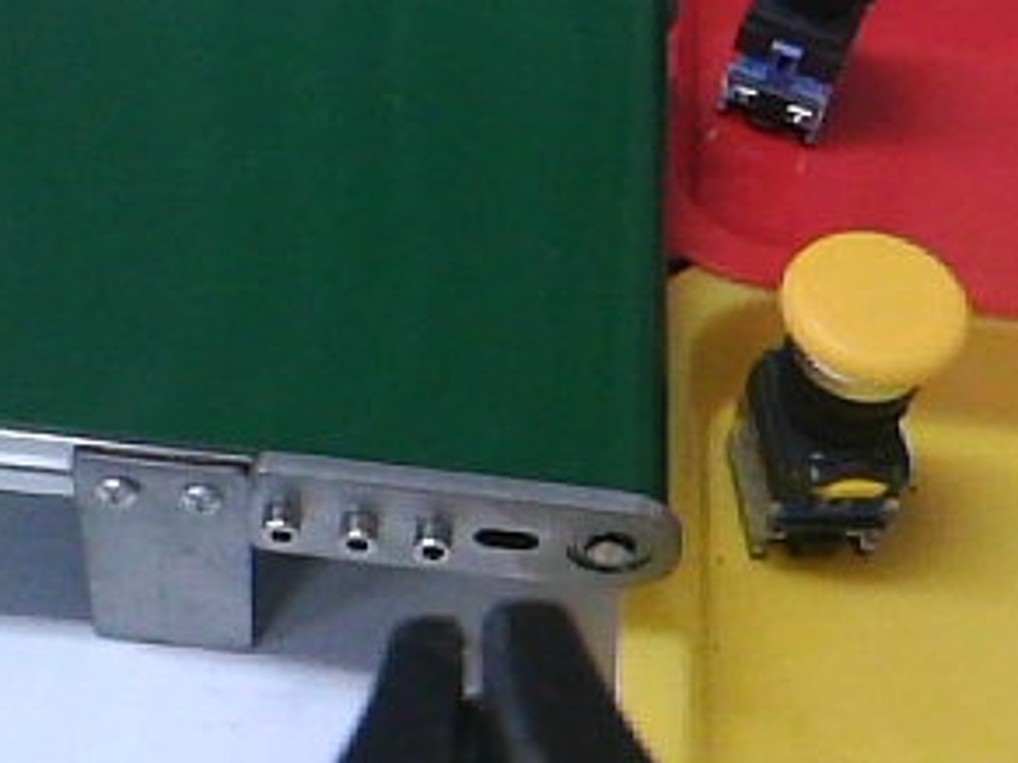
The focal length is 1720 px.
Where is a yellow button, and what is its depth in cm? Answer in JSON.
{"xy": [876, 309], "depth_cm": 34.4}
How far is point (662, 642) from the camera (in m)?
0.35
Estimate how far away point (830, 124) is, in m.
0.49
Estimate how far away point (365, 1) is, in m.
0.40
